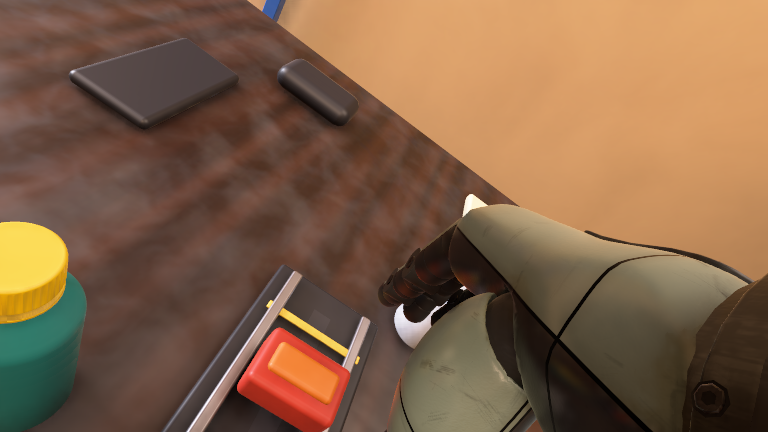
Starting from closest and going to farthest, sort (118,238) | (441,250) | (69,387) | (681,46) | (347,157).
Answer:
1. (441,250)
2. (69,387)
3. (118,238)
4. (347,157)
5. (681,46)

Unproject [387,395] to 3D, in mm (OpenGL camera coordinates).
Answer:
(3, -132, -291)

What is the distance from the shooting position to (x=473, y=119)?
961 millimetres

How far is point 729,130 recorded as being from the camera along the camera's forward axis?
832 millimetres

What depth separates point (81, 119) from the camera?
0.297 metres

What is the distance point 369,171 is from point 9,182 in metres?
0.307

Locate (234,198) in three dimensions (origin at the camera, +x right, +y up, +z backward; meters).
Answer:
(-0.124, 0.015, -0.329)

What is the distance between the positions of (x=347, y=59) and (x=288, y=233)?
0.739m

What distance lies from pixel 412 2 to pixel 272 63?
493 mm

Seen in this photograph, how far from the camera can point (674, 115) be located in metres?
0.843

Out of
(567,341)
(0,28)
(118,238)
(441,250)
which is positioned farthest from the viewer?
(0,28)

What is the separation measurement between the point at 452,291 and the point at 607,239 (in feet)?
0.382

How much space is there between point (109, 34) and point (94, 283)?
26.4 cm

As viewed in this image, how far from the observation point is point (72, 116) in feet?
0.965

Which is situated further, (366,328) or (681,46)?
(681,46)

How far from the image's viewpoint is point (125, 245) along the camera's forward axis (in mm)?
256

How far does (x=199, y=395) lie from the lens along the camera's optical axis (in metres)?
0.213

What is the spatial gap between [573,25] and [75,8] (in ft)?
2.695

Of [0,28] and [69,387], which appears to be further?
[0,28]

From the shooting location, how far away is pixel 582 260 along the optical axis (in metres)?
0.074

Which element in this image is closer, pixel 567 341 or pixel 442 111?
pixel 567 341

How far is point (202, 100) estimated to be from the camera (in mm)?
375

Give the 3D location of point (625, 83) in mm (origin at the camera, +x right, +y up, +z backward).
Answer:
(509, 279, -834)
